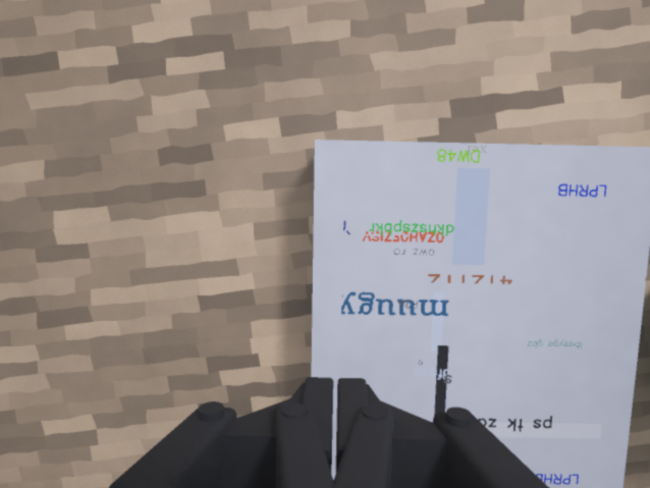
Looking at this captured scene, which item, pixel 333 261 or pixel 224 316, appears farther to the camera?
pixel 224 316

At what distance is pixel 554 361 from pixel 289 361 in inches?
5.04

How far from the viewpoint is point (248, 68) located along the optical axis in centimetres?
23.5

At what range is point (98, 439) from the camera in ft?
0.874

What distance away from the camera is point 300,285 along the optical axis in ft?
0.826

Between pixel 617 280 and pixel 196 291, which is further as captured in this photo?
pixel 196 291

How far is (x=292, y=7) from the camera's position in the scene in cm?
23.1

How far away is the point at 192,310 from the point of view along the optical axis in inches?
10.02

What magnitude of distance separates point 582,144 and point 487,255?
0.266 ft

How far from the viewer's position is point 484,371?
0.733 feet

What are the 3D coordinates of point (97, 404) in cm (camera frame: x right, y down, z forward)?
(-12.0, 8.5, 26.3)

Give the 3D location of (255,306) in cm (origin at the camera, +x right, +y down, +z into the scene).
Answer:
(-3.6, 3.2, 25.4)

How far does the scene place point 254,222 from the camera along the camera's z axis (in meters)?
0.247

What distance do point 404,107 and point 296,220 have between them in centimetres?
7.7

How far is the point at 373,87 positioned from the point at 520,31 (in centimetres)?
7.5

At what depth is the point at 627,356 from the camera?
0.221 meters
